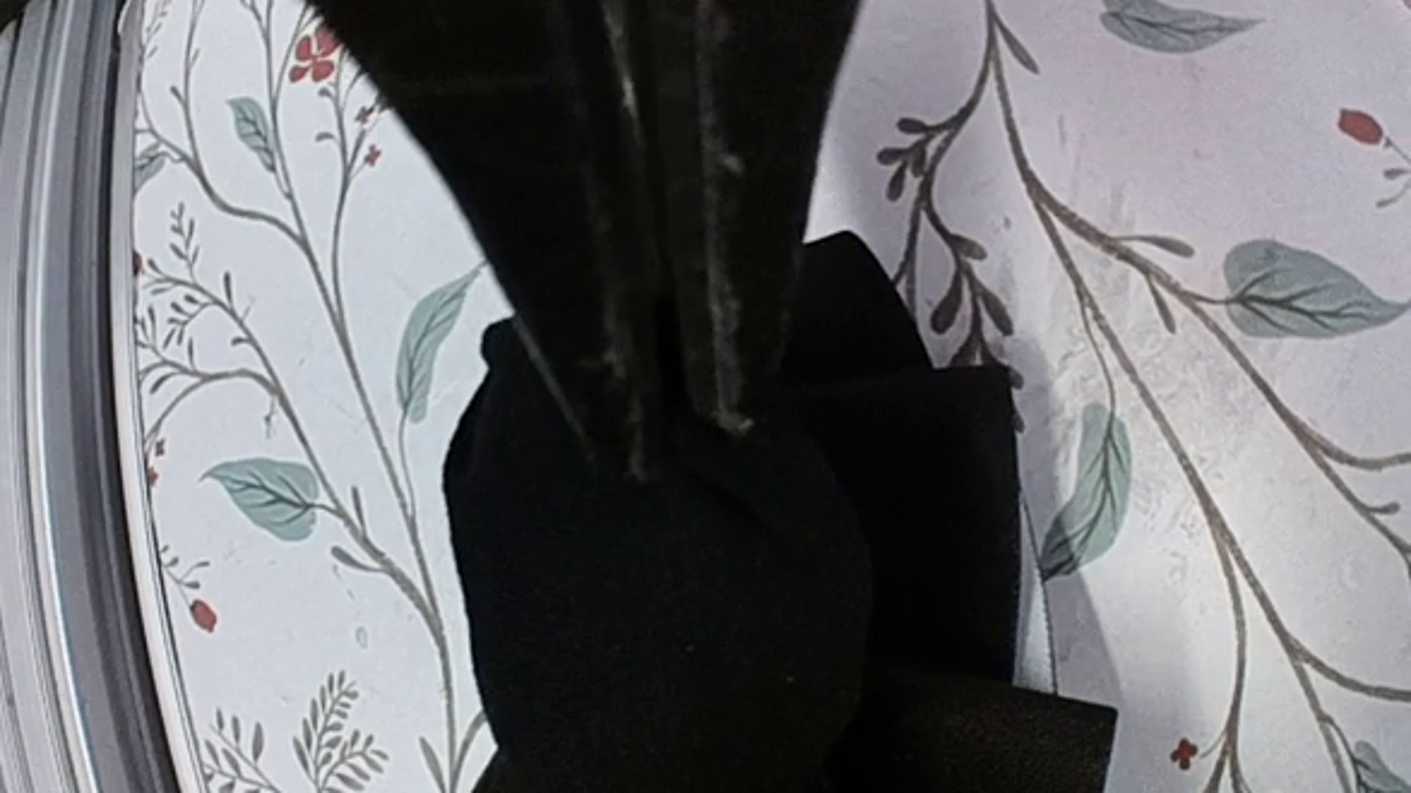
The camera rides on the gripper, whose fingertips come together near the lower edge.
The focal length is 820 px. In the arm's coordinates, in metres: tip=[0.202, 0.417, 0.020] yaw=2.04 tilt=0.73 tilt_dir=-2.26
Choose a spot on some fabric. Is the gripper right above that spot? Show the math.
Fabric: pixel (681, 633)
Spot straight below the gripper: (656, 762)
Error right in the image ~ 0.013 m
Error up in the image ~ 0.021 m
Image right, in the arm's axes = (cos(yaw), sin(yaw)) = (cos(2.04), sin(2.04)) = (-0.452, 0.892)
Image up, in the arm's axes = (-sin(yaw), cos(yaw)) = (-0.892, -0.452)
Move = error right * image right + error up * image up = 0.013 * (-0.452, 0.892) + 0.021 * (-0.892, -0.452) = (-0.025, 0.002) m
Goal = tip + move = (0.202, 0.417) + (-0.025, 0.002) = (0.177, 0.419) m
Length of the move = sqrt((-0.025)**2 + 0.002**2) = 0.025 m
Lined up (within 0.02 m)? 0.025 >= 0.02, so no
